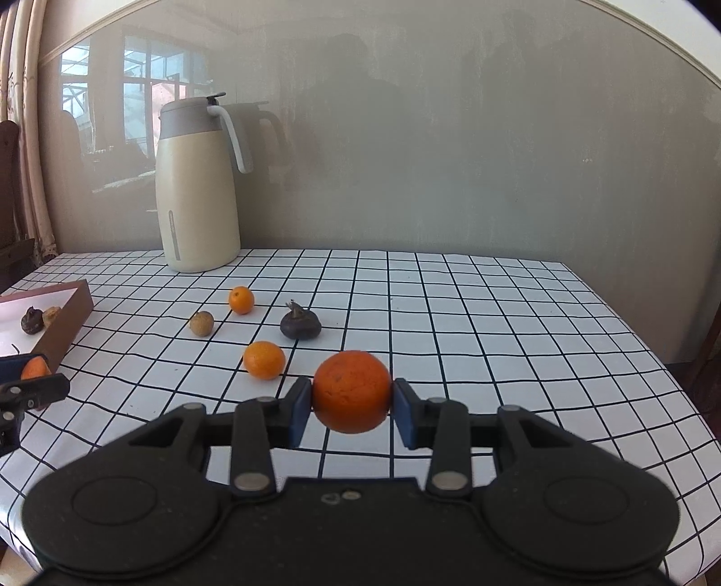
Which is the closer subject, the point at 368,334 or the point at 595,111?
the point at 368,334

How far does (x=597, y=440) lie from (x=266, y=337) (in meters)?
0.334

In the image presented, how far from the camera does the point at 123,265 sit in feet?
1.734

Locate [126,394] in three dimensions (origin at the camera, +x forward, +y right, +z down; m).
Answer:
(0.257, -0.214, 0.082)

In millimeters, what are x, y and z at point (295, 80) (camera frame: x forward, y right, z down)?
(462, -97, -378)

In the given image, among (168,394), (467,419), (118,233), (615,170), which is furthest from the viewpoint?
(118,233)

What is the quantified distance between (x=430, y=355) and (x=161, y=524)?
30.1 cm

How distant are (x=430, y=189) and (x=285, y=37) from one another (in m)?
0.373

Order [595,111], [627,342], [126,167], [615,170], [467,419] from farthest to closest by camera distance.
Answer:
[126,167]
[615,170]
[595,111]
[627,342]
[467,419]

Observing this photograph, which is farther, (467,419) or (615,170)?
(615,170)

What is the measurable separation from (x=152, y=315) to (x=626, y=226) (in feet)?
2.796

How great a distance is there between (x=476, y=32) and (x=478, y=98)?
126 millimetres

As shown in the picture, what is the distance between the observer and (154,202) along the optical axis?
1.903 ft

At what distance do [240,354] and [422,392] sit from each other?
0.180 metres

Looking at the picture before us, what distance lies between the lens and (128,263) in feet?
1.770

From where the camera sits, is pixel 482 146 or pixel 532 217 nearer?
pixel 482 146

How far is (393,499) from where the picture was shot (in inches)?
2.10

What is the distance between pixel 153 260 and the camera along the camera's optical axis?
54.3cm

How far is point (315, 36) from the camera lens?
1.382 feet

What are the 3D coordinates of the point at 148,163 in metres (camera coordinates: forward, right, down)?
(0.541, -0.417, -0.291)

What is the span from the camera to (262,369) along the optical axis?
27.5 centimetres

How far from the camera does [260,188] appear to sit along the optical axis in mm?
557

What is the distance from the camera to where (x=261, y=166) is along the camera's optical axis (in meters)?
0.538
